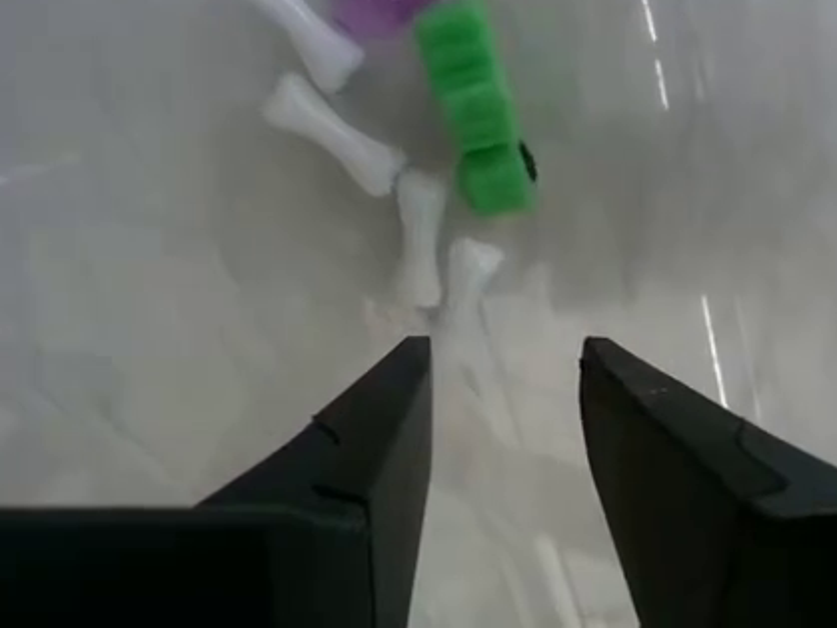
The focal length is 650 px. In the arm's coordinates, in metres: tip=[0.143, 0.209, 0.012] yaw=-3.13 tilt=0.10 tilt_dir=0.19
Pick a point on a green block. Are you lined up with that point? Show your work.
Green block: at (480, 103)
Spot straight below the gripper: (524, 330)
Gap right in the picture ≈ -0.009 m
Gap up in the picture ≈ 0.043 m
Picture right, in the arm's axes = (cos(yaw), sin(yaw)) = (cos(-3.13), sin(-3.13)) = (-1.000, -0.012)
Picture up, in the arm's axes = (-sin(yaw), cos(yaw)) = (0.012, -1.000)
Move = gap right × picture right + gap up × picture up = -0.009 × (-1.000, -0.012) + 0.043 × (0.012, -1.000) = (0.010, -0.043) m
Goal = tip + move = (0.143, 0.209) + (0.010, -0.043) = (0.153, 0.166) m
Length of the move = √(0.010² + (-0.043)²) = 0.044 m
Lined up (within 0.02 m)? 0.044 ≥ 0.02, so no
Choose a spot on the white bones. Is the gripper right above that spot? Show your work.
White bones: at (332, 129)
Spot straight below the gripper: (524, 330)
Gap right in the picture ≈ -0.034 m
Gap up in the picture ≈ 0.037 m
Picture right, in the arm's axes = (cos(yaw), sin(yaw)) = (cos(-3.13), sin(-3.13)) = (-1.000, -0.012)
Picture up, in the arm's axes = (-sin(yaw), cos(yaw)) = (0.012, -1.000)
Move = gap right × picture right + gap up × picture up = -0.034 × (-1.000, -0.012) + 0.037 × (0.012, -1.000) = (0.034, -0.037) m
Goal = tip + move = (0.143, 0.209) + (0.034, -0.037) = (0.177, 0.172) m
Length of the move = √(0.034² + (-0.037)²) = 0.050 m
Lined up (within 0.02 m)? 0.050 ≥ 0.02, so no
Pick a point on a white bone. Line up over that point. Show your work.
White bone: at (420, 237)
Spot straight below the gripper: (524, 330)
Gap right in the picture ≈ -0.019 m
Gap up in the picture ≈ 0.018 m
Picture right, in the arm's axes = (cos(yaw), sin(yaw)) = (cos(-3.13), sin(-3.13)) = (-1.000, -0.012)
Picture up, in the arm's axes = (-sin(yaw), cos(yaw)) = (0.012, -1.000)
Move = gap right × picture right + gap up × picture up = -0.019 × (-1.000, -0.012) + 0.018 × (0.012, -1.000) = (0.019, -0.018) m
Goal = tip + move = (0.143, 0.209) + (0.019, -0.018) = (0.162, 0.191) m
Length of the move = √(0.019² + (-0.018)²) = 0.026 m
Already lined up (within 0.02 m)? 0.026 ≥ 0.02, so no
